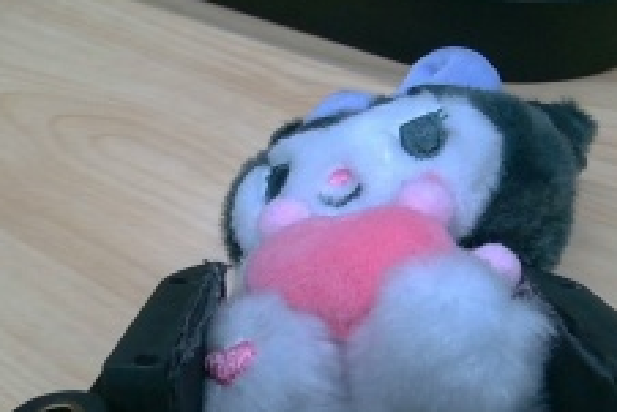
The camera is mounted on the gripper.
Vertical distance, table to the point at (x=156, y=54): 0.0 cm
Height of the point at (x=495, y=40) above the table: 1.6 cm
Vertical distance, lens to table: 12.5 cm
